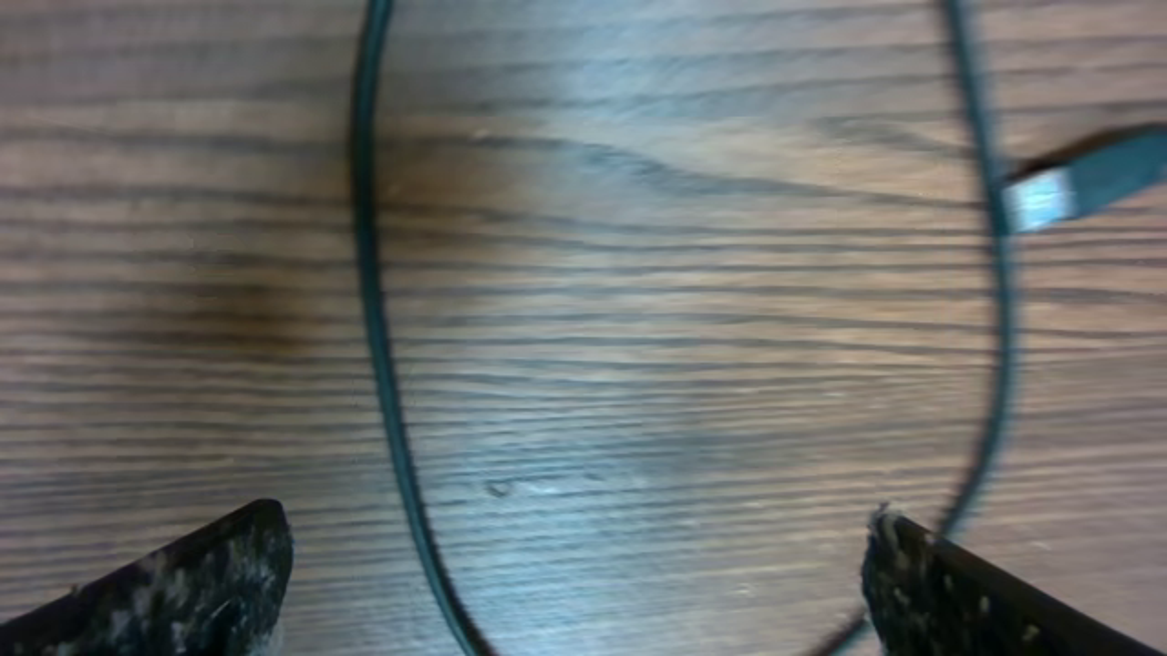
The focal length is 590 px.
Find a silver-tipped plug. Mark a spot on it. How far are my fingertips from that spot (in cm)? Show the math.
Where the fingertips would meet: at (579, 538), depth ≈ 9.5 cm
Silver-tipped plug: at (1063, 186), depth ≈ 13.8 cm
Forward = object depth − fingertip depth = 13.8 − 9.5 = 4.3 cm
Right of the fingertips ≈ 11.3 cm
Down from the fingertips ≈ -6.7 cm
Distance = √(forward² + right² + down²) = √(4.3² + 11.3² + (-6.7)²) = 13.8 cm
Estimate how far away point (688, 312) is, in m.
0.134
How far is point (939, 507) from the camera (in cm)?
16.3
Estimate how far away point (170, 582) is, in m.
0.068
